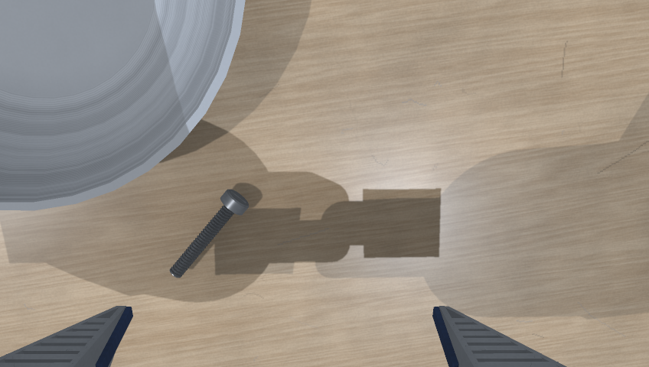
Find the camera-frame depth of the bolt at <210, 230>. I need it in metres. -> Looks like 0.207 metres.
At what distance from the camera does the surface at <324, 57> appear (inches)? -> It's 7.9 inches away.
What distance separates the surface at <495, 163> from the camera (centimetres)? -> About 21.4 centimetres.
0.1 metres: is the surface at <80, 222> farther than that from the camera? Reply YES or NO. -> YES
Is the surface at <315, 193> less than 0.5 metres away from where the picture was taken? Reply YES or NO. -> YES
